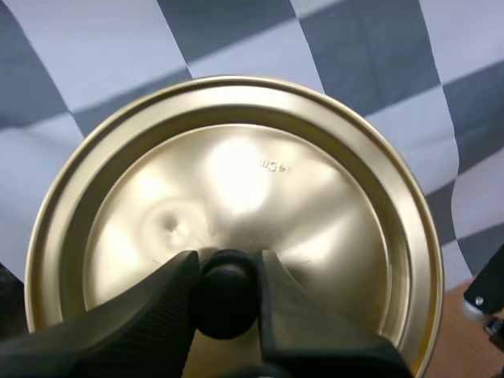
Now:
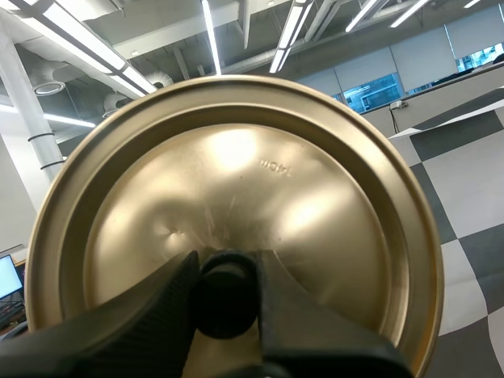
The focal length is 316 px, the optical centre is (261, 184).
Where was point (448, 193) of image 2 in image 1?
[438, 18]
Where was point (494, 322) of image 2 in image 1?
[460, 185]
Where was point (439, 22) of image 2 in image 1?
out of view
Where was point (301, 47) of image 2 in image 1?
out of view
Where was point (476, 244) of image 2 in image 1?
[462, 91]
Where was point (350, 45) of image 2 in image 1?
out of view
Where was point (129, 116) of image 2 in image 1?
moved
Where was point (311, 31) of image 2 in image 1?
out of view
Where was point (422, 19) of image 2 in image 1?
out of view
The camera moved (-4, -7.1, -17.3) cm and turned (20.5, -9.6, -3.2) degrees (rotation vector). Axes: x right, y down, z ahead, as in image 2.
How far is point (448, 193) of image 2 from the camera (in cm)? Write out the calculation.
Same point in image 1: (438, 18)
Lens distortion: small
With the camera's turn undone = (438, 18) rotated by (-20.5, 9.6, 3.2) degrees = (496, 145)
Disparity in x = 496 - 448 = 48 px
Pixels from centre = 496 - 261 = 235 px
Depth = (focal length * move right - pixels from centre * move ahead) / disparity = (316 * (-4) - 235 * (-17.3)) / 48 = (-1264 - (-4065.5)) / 48 = 2801.5 / 48 = 58.4 cm
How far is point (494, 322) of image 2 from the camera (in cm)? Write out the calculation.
Same point in image 1: (460, 185)
Lens distortion: small
With the camera's turn undone = (460, 185) rotated by (-20.5, 9.6, 3.2) degrees = (561, 328)
Disparity in x = 561 - 494 = 67 px
Pixels from centre = 561 - 261 = 300 px
Depth = (focal length * move right - pixels from centre * move ahead) / disparity = (316 * (-4) - 300 * (-17.3)) / 67 = (-1264 - (-5190)) / 67 = 3926 / 67 = 58.6 cm
